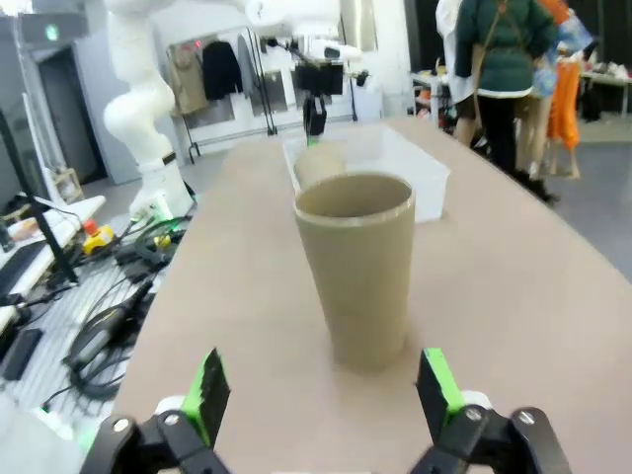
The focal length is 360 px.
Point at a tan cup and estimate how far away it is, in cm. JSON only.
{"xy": [362, 272], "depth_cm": 23.3}
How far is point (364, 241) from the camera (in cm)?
21.7
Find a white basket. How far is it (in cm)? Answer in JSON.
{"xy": [373, 147], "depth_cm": 69.8}
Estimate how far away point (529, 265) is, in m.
0.385
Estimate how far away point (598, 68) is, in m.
3.220
